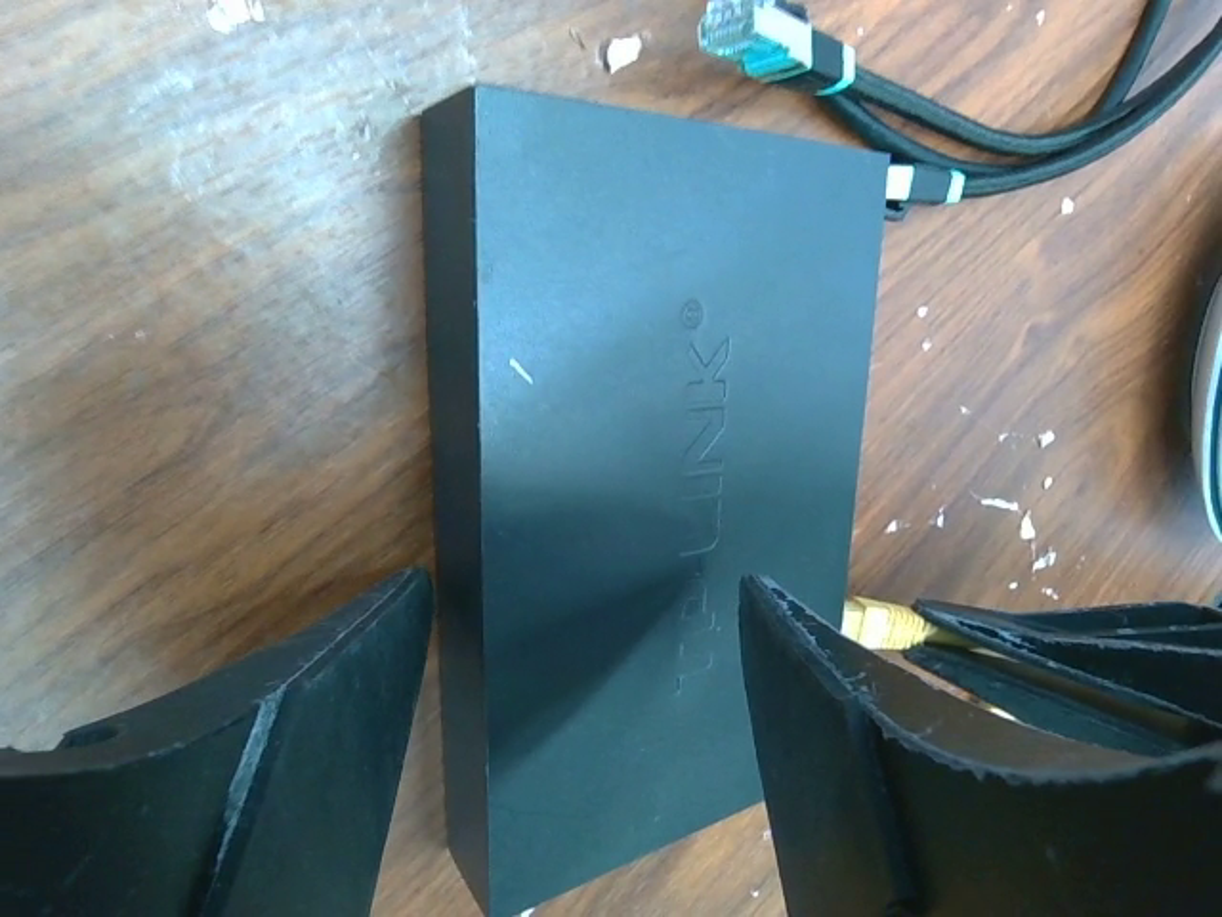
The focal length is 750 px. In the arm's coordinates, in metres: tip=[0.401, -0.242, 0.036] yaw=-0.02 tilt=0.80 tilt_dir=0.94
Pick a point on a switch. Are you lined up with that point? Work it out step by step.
Switch: at (650, 440)
Going straight down, the gripper lands at: (582, 587)
Offset right in the picture ≈ 0.011 m
Offset up in the picture ≈ 0.029 m
Picture right, in the arm's axes = (cos(yaw), sin(yaw)) = (cos(-0.02), sin(-0.02)) = (1.000, -0.020)
Picture up, in the arm's axes = (-sin(yaw), cos(yaw)) = (0.020, 1.000)
Move = offset right · picture right + offset up · picture up = 0.011 · (1.000, -0.020) + 0.029 · (0.020, 1.000) = (0.012, 0.029) m
New position = tip + move = (0.401, -0.242) + (0.012, 0.029) = (0.413, -0.213) m
Distance to move = √(0.012² + 0.029²) = 0.031 m
Lined up (within 0.02 m)? 0.031 ≥ 0.02, so no
